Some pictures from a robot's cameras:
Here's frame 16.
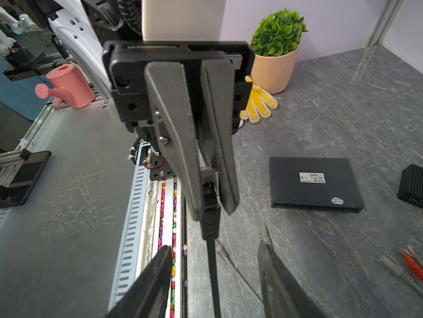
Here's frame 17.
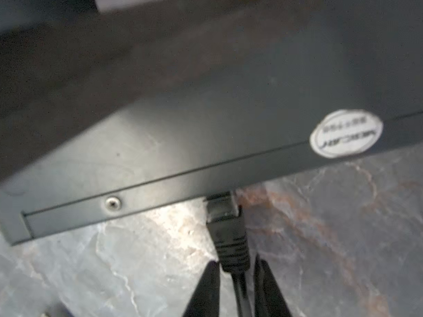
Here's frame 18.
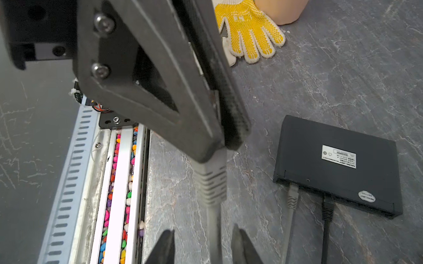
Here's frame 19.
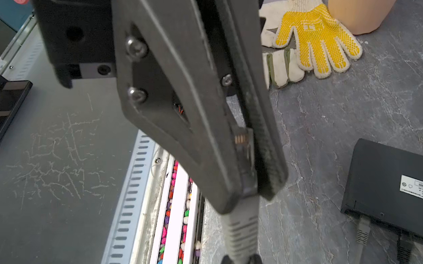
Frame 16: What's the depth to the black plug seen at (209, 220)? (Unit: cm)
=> Estimated at 10.8 cm.
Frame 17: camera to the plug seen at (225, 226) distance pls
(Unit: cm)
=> Approximately 8.3 cm.
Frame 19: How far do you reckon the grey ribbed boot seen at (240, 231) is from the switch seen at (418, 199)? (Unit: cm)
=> Somewhere around 30.7 cm.
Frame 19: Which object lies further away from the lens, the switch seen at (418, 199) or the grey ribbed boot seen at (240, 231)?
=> That would be the switch.
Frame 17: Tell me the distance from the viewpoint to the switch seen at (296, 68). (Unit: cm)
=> It's roughly 6.0 cm from the lens.
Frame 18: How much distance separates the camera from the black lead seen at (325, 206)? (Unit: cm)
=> Around 30.6 cm.
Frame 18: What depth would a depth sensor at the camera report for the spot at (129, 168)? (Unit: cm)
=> Its depth is about 35.6 cm.
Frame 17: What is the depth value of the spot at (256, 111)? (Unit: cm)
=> About 6.5 cm from the camera.
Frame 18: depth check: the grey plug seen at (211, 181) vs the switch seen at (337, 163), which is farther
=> The farther one is the switch.
